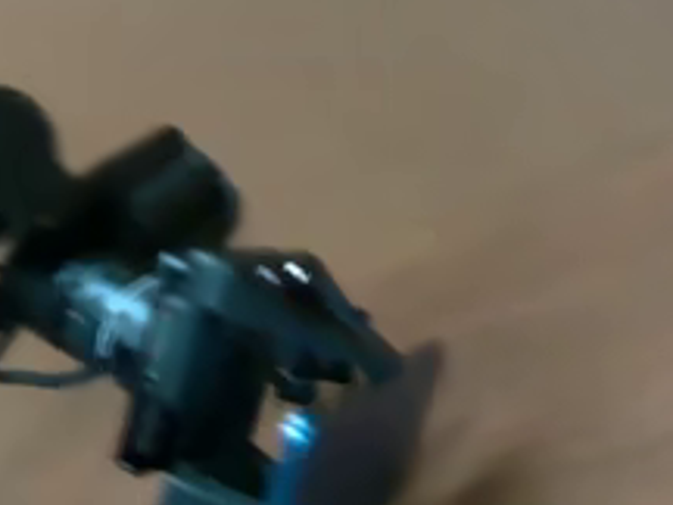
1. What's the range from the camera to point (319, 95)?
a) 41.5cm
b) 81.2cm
b
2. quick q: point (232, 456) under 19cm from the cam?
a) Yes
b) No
b
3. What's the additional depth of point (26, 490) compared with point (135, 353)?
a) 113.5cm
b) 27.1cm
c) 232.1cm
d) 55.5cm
d
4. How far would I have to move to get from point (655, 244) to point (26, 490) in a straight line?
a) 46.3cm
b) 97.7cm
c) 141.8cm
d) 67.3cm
d
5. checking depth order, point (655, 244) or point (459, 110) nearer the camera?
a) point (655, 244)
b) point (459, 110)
a
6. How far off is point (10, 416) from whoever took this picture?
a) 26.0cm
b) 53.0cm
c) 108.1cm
c
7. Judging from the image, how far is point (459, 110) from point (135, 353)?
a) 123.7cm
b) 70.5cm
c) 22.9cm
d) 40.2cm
d
